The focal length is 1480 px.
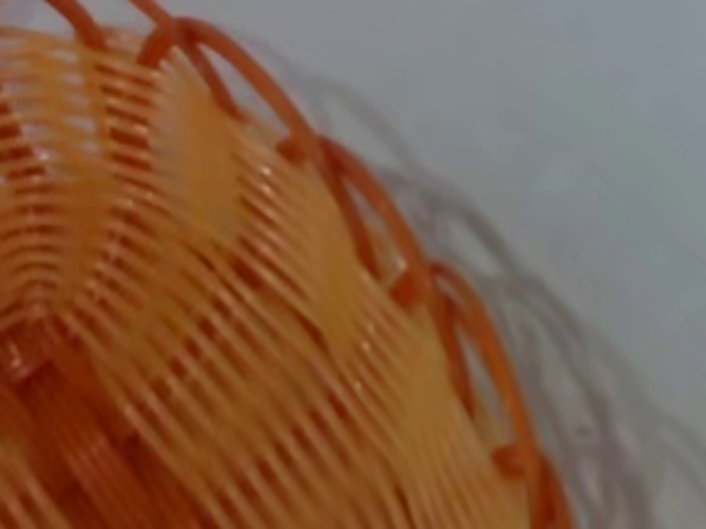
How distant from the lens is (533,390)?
229mm

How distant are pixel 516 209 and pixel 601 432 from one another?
0.041 m

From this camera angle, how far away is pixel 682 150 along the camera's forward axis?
23.7 centimetres

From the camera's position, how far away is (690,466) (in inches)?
8.52

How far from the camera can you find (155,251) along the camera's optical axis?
24.4 centimetres

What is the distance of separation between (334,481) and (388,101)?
0.070 meters

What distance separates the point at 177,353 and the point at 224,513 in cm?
2.8

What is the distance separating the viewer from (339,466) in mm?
223

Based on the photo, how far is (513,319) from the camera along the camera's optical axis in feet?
0.769

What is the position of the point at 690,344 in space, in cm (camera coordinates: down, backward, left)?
(1.2, -22.4, -5.2)

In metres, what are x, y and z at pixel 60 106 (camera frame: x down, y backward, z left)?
(-0.025, -0.247, 0.047)

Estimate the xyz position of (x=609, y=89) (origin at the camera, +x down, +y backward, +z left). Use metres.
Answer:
(-0.029, -0.245, -0.042)

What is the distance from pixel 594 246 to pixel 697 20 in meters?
0.043

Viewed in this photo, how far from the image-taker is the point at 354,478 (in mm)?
221

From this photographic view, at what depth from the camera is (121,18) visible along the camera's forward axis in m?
0.279

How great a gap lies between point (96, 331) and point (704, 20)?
0.369 ft

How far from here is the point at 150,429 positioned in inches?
9.35
